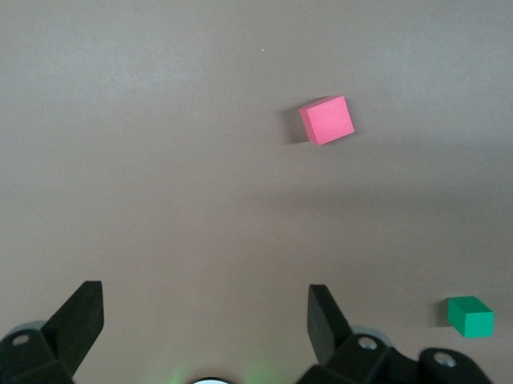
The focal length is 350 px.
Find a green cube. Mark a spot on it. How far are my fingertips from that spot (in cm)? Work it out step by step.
Where the fingertips would meet: pixel (205, 303), depth ≈ 16.4 cm
Green cube: pixel (470, 316), depth ≈ 61.0 cm
Ahead = object depth - fingertip depth = 61.0 - 16.4 = 44.6 cm
Right of the fingertips ≈ 43.8 cm
Down from the fingertips ≈ 19.2 cm
Straight-line distance = √(ahead² + right² + down²) = √(44.6² + 43.8² + 19.2²) = 65.4 cm
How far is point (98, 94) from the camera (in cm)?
58.5
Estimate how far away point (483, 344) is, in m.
0.677
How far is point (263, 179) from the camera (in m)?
0.612
